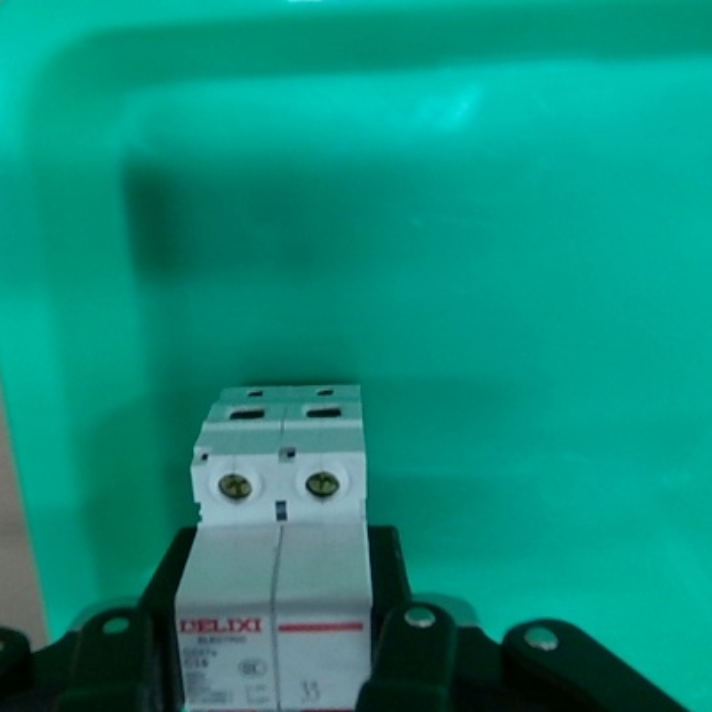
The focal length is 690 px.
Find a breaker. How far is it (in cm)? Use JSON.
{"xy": [274, 593], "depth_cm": 12.2}
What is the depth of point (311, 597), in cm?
12.2
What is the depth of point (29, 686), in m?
0.108
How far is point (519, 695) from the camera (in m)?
0.103
